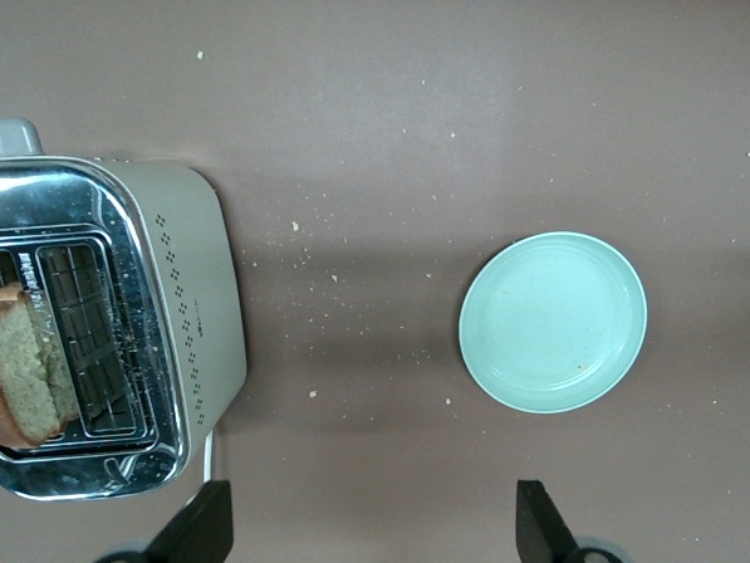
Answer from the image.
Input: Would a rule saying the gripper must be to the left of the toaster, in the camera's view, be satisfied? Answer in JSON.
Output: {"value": "no"}
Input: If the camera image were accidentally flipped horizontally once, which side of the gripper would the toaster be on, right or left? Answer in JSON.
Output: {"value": "right"}
